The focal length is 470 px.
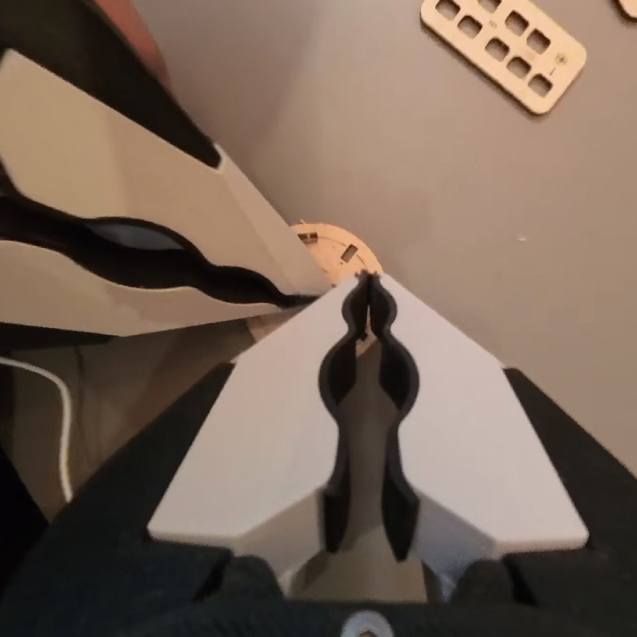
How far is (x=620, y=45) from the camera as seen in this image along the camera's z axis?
0.144m

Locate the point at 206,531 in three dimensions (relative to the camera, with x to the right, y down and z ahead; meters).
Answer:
(-0.015, 0.029, 0.067)

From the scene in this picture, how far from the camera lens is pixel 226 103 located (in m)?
0.166

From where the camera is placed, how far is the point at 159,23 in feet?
0.541

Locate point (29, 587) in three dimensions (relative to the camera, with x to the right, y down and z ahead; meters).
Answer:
(-0.035, 0.033, 0.063)

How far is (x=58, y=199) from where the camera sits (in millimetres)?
104

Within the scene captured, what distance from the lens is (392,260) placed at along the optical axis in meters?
0.166

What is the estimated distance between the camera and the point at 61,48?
8.8 cm

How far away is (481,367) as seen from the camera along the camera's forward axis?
3.60 inches

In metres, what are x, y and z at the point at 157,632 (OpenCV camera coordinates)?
(-0.017, 0.034, 0.053)

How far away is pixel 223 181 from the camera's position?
0.114 metres

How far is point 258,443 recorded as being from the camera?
0.079 metres
